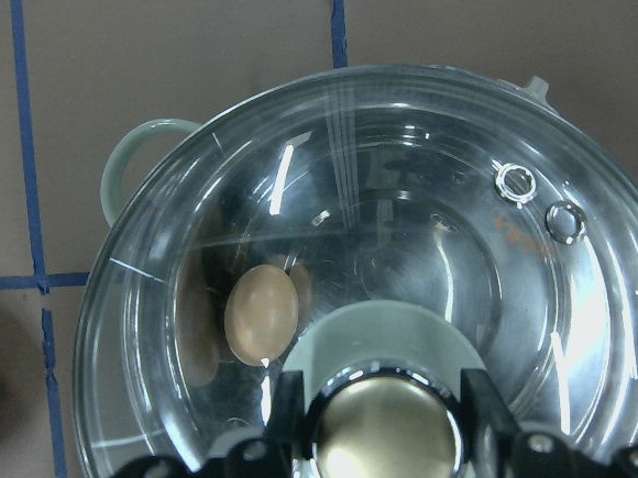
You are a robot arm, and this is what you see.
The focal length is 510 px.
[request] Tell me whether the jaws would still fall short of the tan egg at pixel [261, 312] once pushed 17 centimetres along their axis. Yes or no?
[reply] No
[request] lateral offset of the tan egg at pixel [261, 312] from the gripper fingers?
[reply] 0.058 metres to the left to line up with the tan egg at pixel [261, 312].
